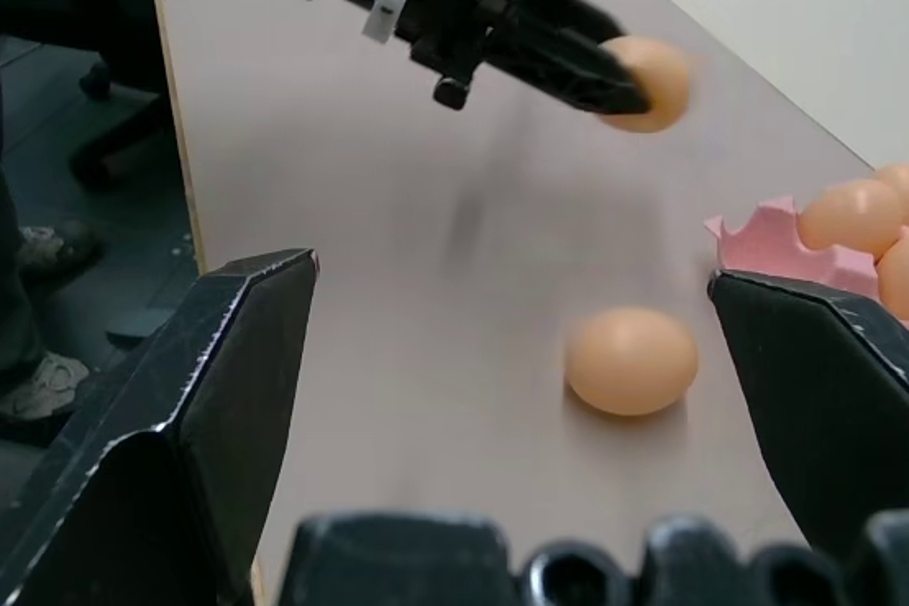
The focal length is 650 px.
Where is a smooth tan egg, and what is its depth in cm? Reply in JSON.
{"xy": [630, 357], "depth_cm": 22.5}
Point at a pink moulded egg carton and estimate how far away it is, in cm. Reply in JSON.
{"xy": [762, 247], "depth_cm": 30.1}
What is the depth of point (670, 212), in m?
0.333
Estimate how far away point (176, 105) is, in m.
0.337
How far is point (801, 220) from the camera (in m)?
0.300
